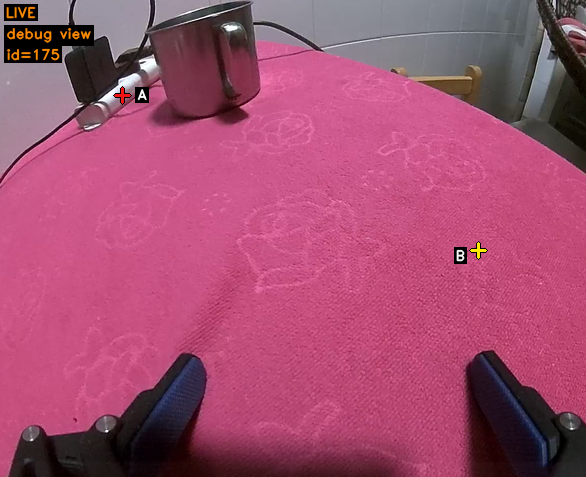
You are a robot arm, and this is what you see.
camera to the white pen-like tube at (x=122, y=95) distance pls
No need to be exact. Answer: 12 inches
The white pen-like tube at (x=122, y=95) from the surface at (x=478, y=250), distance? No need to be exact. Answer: 15 inches
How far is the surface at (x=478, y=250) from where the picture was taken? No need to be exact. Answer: 5 inches
